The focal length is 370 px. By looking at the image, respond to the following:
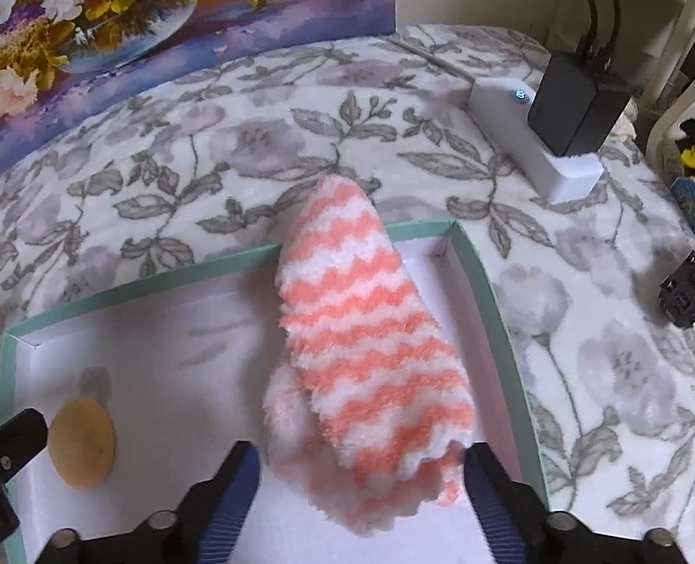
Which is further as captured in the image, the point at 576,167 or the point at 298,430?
the point at 576,167

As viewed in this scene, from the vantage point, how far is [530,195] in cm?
22.7

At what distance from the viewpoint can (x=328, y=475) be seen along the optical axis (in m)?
0.122

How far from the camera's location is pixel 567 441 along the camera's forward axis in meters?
0.151

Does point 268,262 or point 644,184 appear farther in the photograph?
point 644,184

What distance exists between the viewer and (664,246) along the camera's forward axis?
0.207 m

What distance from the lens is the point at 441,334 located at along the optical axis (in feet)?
0.482

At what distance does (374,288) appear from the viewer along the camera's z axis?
0.152 metres

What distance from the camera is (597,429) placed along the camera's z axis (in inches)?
5.98

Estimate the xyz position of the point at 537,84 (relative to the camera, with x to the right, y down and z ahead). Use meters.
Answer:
(0.186, -0.211, 0.302)

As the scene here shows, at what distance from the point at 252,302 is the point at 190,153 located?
0.152m

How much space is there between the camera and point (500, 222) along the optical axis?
0.215m

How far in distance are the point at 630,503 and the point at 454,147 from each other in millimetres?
255

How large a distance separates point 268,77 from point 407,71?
0.416 ft

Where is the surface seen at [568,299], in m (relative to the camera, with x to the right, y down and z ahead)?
(0.128, 0.006, 0.189)

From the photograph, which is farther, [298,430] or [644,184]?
[644,184]

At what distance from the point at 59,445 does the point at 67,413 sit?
1.9 cm

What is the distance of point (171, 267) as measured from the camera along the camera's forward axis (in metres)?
0.213

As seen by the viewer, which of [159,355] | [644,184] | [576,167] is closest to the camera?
[159,355]

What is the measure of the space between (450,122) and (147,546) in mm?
299

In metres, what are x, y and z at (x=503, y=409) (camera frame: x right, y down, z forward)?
(0.070, 0.055, 0.148)

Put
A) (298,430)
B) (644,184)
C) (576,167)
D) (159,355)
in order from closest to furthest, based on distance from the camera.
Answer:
(298,430) < (159,355) < (576,167) < (644,184)

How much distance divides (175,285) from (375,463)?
0.138 m
